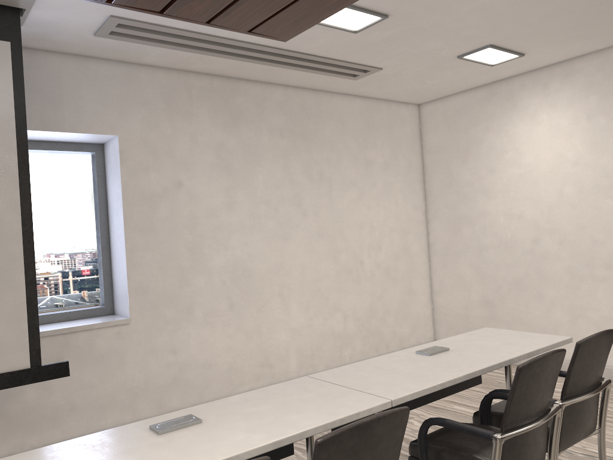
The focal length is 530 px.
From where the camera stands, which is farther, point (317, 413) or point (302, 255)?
point (302, 255)

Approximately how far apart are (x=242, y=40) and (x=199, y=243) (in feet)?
5.51

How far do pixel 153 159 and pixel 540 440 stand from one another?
335 centimetres

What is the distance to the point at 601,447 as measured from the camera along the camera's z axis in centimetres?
272

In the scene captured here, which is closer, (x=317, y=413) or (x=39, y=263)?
(x=317, y=413)

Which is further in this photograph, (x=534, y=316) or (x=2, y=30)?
(x=534, y=316)

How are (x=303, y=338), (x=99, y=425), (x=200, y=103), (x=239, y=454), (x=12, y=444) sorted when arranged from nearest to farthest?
(x=239, y=454)
(x=12, y=444)
(x=99, y=425)
(x=200, y=103)
(x=303, y=338)

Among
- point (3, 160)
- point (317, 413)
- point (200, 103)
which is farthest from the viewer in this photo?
point (200, 103)

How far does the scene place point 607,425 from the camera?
3.73m

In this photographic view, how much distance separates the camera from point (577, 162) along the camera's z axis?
4.88m

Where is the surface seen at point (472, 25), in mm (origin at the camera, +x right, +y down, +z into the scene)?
(1215, -1502, 3895)

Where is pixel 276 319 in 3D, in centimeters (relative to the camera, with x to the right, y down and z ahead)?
(-28, 83, 494)

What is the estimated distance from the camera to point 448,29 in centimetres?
393

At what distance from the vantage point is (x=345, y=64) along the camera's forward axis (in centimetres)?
458

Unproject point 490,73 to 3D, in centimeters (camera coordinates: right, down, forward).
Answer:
(180, -153, 518)

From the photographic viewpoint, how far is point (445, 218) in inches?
239

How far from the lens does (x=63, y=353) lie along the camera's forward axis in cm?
382

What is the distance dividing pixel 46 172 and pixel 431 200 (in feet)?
13.4

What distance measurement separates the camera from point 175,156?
4.41 metres

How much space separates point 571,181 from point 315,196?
7.90ft

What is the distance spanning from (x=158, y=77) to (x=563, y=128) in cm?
368

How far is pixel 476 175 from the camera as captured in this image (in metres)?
5.74

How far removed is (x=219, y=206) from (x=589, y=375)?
3.12 meters
